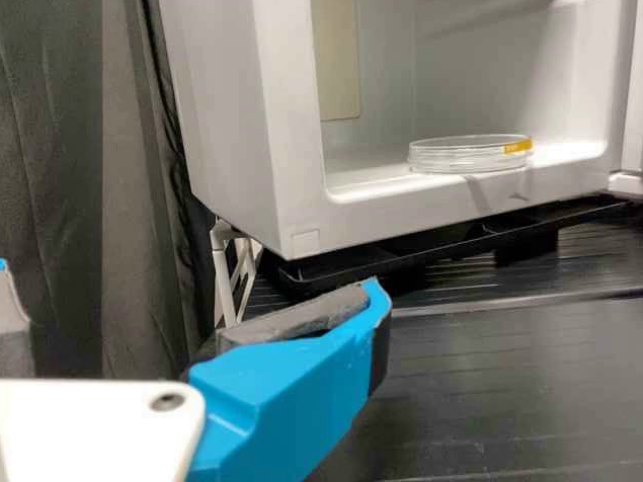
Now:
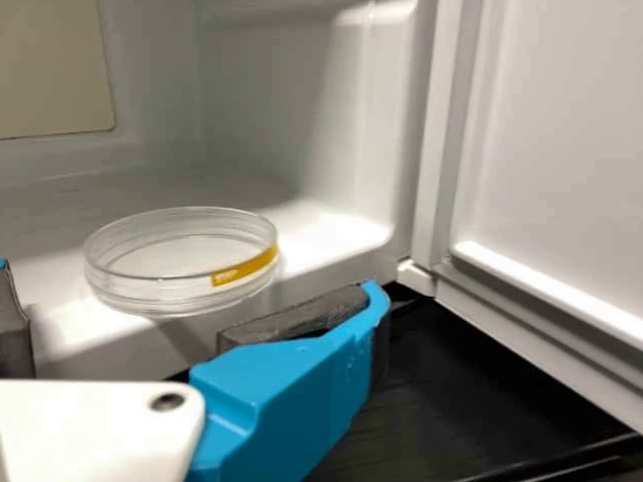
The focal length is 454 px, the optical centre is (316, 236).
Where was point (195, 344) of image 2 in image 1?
[482, 200]
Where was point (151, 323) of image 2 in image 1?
[462, 179]
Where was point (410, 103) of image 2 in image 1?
[619, 48]
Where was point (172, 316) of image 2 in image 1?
[471, 175]
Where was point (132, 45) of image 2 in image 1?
[373, 55]
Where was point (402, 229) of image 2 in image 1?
[614, 144]
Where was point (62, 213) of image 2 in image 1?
[348, 159]
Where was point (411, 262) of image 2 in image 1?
[622, 173]
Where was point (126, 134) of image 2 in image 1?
[364, 120]
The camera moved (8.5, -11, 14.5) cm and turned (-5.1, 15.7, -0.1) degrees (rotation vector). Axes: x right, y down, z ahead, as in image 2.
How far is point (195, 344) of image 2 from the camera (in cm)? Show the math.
Same point in image 1: (482, 200)
Lens distortion: small
With the camera's turn undone = (482, 200) rotated by (5.1, -15.7, 0.1) degrees = (352, 162)
Disparity in y = 162 − 344 = -182 px
Pixels from centre = 162 − 236 = -74 px
Depth = (focal length × move down − pixels from centre × move ahead) ÷ disparity = (454 × (-11) − (-74) × 14.5) ÷ (-182) = (-4994 − (-1073)) ÷ (-182) = -3921 ÷ (-182) = 21.5 cm
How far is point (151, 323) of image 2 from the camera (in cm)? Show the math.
Same point in image 1: (462, 179)
Lens distortion: small
With the camera's turn undone = (462, 179) rotated by (5.1, -15.7, 0.1) degrees = (334, 141)
Disparity in x = 334 − 151 = 183 px
Pixels from centre = 334 − 316 = 18 px
Depth = (focal length × move right − pixels from centre × move ahead) ÷ disparity = (454 × 8.5 − 18 × 14.5) ÷ 183 = (3859 − 261) ÷ 183 = 3598 ÷ 183 = 19.7 cm
